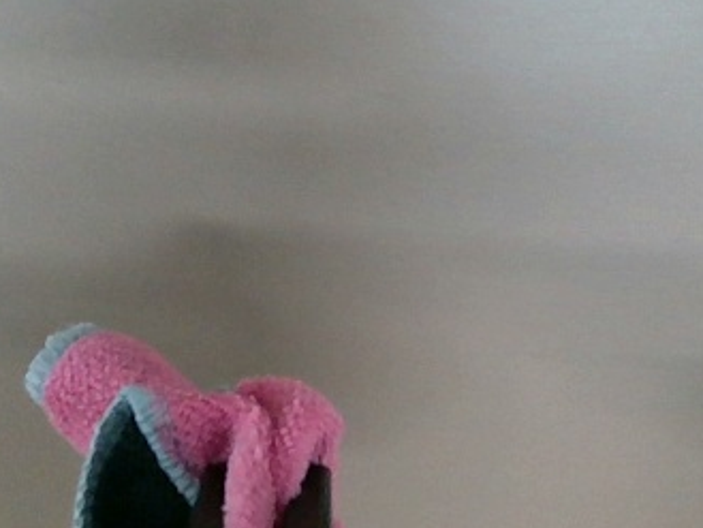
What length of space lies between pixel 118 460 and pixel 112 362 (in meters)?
0.021

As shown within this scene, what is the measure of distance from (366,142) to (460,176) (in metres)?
0.036

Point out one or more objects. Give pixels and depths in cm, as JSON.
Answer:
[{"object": "cloth", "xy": [195, 420], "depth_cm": 15.3}]

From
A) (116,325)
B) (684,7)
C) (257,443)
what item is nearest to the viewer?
(257,443)

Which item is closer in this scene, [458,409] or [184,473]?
[184,473]

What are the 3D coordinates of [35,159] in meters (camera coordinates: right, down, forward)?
(-0.120, -0.040, 0.306)

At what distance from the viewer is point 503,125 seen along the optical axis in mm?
295

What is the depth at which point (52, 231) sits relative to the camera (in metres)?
0.315

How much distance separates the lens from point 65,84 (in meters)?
0.297

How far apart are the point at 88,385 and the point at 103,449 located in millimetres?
15

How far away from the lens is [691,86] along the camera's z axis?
287 mm

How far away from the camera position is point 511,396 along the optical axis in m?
0.329

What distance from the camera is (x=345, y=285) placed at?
31.7cm

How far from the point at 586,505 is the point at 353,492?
0.094 metres

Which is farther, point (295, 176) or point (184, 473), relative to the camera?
point (295, 176)

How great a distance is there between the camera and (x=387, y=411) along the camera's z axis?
0.333 m

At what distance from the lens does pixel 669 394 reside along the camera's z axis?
1.067 ft

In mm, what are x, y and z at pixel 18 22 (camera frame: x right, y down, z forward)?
(-121, -88, 290)
